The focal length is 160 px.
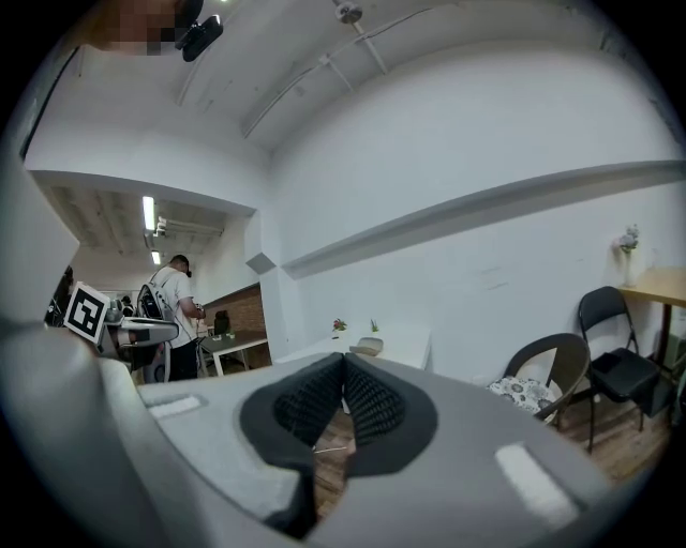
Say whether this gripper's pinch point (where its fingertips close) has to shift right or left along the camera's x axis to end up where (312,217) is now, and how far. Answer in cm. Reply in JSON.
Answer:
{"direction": "left", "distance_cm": 27.2}

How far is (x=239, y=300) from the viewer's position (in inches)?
103.16

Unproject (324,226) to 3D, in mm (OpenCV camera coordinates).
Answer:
(-164, -378, 1265)

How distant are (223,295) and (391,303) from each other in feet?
10.858

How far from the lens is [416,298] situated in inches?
40.24

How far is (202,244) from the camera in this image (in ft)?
12.337

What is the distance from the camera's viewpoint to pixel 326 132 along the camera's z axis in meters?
1.296

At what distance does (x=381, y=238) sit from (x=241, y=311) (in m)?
2.716

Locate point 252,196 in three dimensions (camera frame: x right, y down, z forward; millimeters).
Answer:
(-1033, -863, 1568)

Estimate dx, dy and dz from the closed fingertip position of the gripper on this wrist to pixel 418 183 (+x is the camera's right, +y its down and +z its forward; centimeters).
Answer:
(45.7, -60.1, 75.4)

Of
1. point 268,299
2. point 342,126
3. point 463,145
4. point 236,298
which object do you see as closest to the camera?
point 463,145

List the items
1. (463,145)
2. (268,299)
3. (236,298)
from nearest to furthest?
1. (463,145)
2. (268,299)
3. (236,298)

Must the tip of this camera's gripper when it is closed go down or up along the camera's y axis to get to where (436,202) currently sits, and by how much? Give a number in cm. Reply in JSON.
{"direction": "up", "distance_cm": 45.6}

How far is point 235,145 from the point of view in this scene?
1408 millimetres

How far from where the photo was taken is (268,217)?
159.9 centimetres

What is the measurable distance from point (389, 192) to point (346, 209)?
13.20 inches

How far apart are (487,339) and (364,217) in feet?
3.682

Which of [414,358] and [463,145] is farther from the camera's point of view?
[463,145]

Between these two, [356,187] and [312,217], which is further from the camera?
[312,217]

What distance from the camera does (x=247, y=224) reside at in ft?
5.621

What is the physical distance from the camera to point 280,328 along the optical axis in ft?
5.034

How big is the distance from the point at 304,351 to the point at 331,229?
3.019ft

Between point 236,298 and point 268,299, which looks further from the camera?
point 236,298

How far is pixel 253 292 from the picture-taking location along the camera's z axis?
7.538 feet

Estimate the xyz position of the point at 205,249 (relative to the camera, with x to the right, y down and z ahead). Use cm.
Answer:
(-422.7, -70.9, 398.4)

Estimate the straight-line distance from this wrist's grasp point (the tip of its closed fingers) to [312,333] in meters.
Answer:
1.577

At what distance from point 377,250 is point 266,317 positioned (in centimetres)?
141.7
